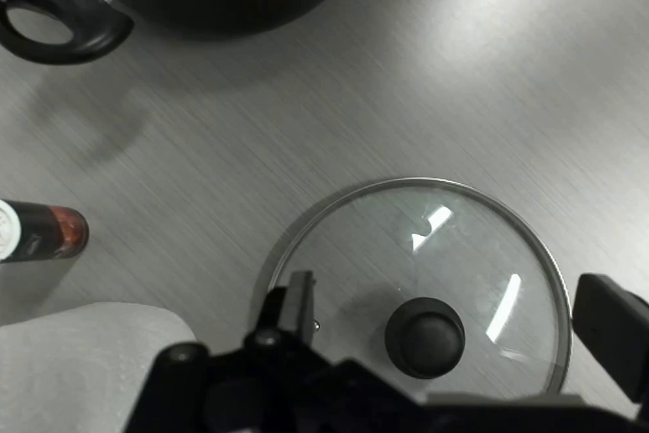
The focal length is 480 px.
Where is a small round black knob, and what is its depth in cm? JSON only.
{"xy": [425, 328], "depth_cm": 33.1}
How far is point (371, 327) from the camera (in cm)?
38.8
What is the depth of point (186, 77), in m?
0.388
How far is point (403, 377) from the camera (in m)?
0.387
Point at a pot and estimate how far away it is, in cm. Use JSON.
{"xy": [100, 27], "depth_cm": 28.5}
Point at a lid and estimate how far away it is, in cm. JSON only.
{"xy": [442, 307], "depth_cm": 34.9}
